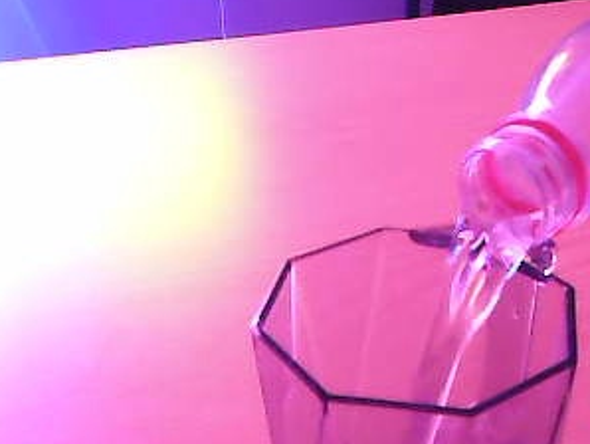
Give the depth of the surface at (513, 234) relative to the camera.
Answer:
24.2 cm
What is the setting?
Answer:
It is a flat tabletop lit with pink and purple light.
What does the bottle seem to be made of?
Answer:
The bottle seems to be made of clear plastic.
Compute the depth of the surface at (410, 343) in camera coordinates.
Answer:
26.8 cm
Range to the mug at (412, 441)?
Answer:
19.4 cm
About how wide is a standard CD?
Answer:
A standard CD is about 12 centimetres across.
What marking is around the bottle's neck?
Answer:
There is a reddish-pink ring around the bottle's neck.
